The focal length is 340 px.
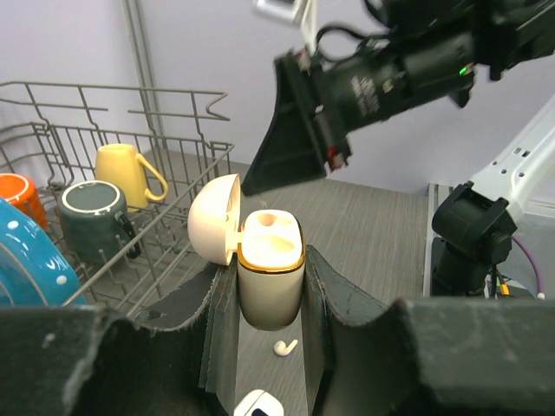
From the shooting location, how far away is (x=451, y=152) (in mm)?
708

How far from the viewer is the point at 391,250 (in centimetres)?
56.4

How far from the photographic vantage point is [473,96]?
0.643m

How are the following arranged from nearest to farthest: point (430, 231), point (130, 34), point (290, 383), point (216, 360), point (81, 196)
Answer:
point (216, 360), point (290, 383), point (81, 196), point (430, 231), point (130, 34)

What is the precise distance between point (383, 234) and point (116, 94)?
694 mm

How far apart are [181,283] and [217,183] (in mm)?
422

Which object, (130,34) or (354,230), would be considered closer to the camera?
(354,230)

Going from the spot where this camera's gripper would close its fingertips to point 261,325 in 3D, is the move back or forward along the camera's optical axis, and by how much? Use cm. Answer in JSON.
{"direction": "back", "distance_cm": 3.3}

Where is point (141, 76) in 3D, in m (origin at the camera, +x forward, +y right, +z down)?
(0.863, -0.349, -0.340)

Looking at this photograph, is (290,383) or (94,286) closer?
(290,383)

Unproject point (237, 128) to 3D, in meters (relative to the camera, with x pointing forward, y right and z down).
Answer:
(0.857, -0.104, -0.204)

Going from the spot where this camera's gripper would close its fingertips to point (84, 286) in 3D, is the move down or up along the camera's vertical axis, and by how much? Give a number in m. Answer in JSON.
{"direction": "down", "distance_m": 0.045}

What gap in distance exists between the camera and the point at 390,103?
0.263 m

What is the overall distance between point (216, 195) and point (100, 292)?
1.463ft

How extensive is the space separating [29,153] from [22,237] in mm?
503

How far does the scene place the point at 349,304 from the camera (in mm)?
80

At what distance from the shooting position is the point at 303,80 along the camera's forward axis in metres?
0.253

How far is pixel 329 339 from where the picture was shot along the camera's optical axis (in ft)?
0.212

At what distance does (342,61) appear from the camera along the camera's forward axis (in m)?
0.266

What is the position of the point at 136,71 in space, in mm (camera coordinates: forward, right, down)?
(853, -358, -349)

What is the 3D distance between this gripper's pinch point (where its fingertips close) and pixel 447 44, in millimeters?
210

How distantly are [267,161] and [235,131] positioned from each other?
0.597 metres

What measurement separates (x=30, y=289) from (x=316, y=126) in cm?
27.1

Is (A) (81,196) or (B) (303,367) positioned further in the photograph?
(A) (81,196)

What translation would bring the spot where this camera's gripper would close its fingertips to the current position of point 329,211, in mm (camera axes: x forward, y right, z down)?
(513, 102, -14)

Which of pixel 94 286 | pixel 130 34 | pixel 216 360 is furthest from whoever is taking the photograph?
pixel 130 34

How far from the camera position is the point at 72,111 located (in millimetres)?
721
